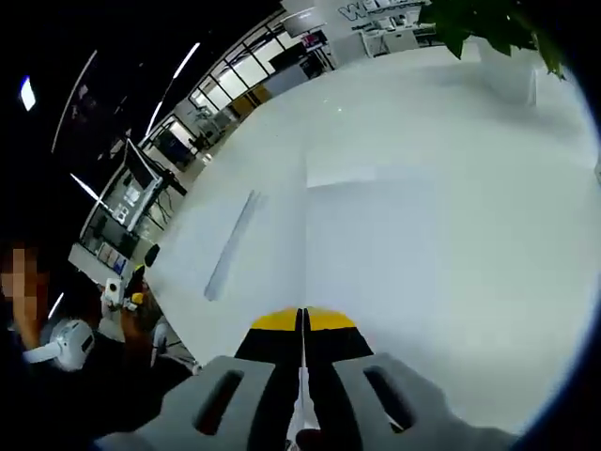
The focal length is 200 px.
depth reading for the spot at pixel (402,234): 7.1 inches
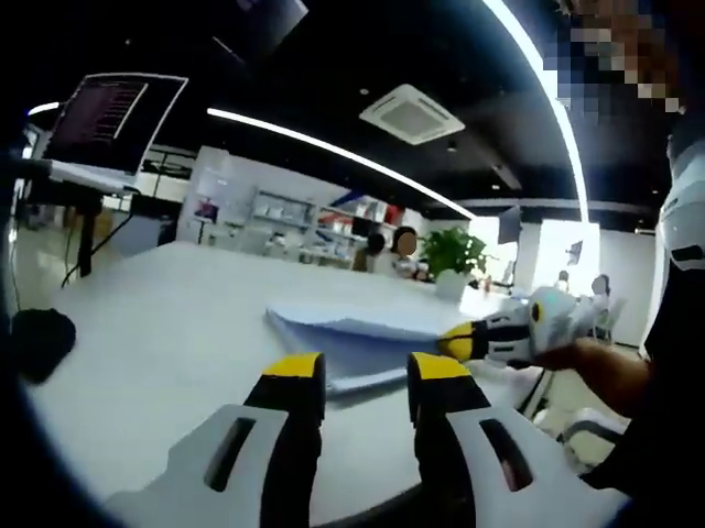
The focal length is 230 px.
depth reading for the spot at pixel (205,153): 154.9 inches
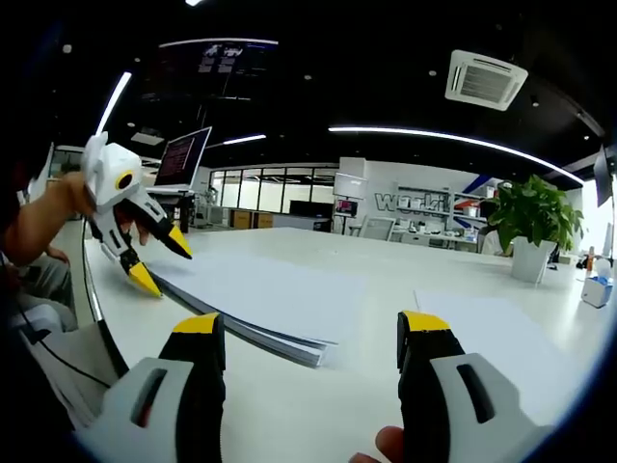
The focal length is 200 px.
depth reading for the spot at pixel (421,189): 181.1 inches
